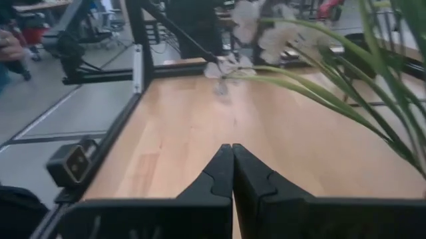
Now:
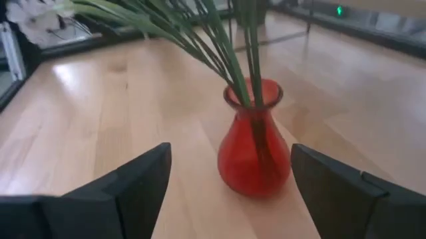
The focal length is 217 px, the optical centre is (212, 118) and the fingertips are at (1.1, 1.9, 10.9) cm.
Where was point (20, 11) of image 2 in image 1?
[217, 69]
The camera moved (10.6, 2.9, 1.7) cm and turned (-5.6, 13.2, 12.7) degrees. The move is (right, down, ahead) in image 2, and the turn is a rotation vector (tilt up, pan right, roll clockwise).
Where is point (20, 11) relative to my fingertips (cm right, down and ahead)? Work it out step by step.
In image 1: (217, 69)
Lens distortion: small
Without the rotation = (217, 69) rotated by (5.6, -13.2, -12.7) degrees = (152, 50)
Shift in x = 152 − 20 = 132 px
Pixels from centre = 152 − 212 = -60 px
Depth = (focal length × move right − pixels from centre × move ahead) / shift = (217 × 10.6 − (-60) × 1.7) / 132 = (2300.2 − (-102)) / 132 = 2402.2 / 132 = 18.2 cm
Right of the camera ≈ -16.2 cm
Down from the camera ≈ -9.1 cm
From the fingertips = (right, down, depth) − fingertips = (-16.2, -9.1, 18.2) − (1.1, 1.9, 10.9) = (-17.3, -11.0, 7.3) cm
Would closing now pinch that exact spot? no
